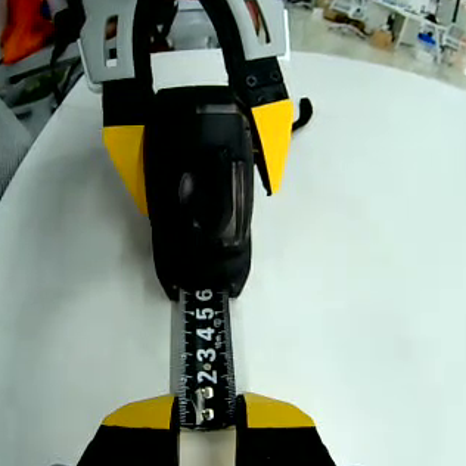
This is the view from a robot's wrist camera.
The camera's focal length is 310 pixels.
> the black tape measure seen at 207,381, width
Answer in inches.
0.8 in
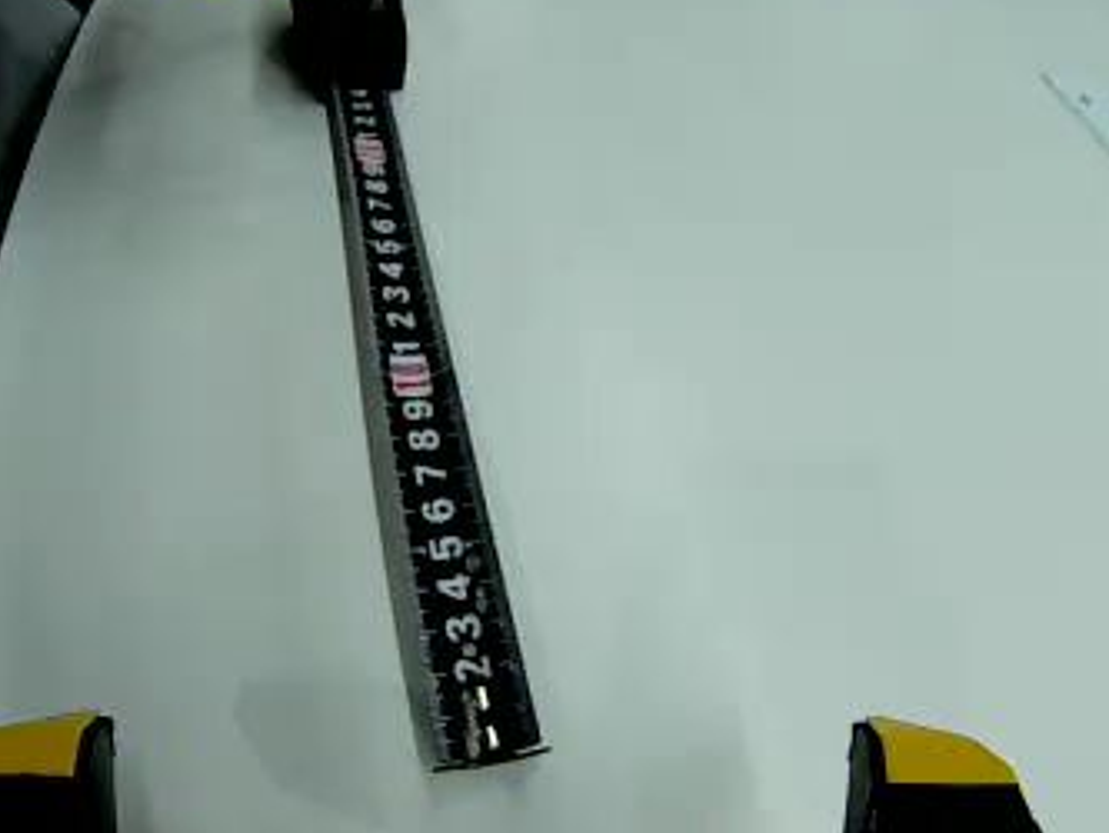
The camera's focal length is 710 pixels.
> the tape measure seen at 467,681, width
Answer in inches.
1.0 in
